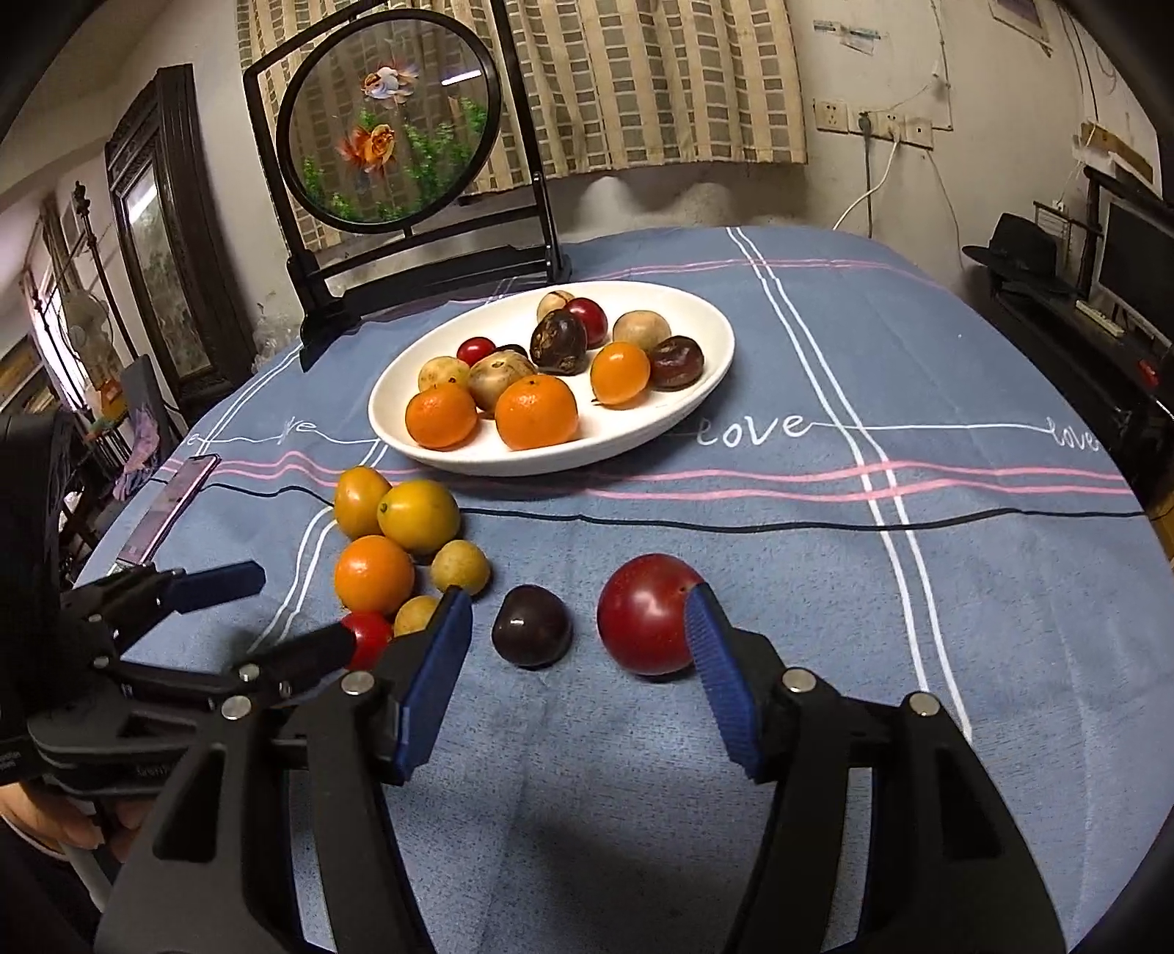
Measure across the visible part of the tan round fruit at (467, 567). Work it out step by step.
Physical size ≈ 2.6 cm
Opposite edges: (432, 563), (490, 571)
Size in pixels = √((490 − 432)² + (571 − 563)²) = 59 px
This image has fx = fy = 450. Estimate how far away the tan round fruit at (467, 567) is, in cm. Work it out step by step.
Depth = focal length × physical size ÷ size in pixels = 450 × 2.6 ÷ 59 = 19.8 cm
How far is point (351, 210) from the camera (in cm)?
43.4
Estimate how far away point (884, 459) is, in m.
0.189
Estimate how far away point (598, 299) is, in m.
0.376
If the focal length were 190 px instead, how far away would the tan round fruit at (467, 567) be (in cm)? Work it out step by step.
Depth = focal length × physical size ÷ size in pixels = 190 × 2.6 ÷ 59 = 8.4 cm
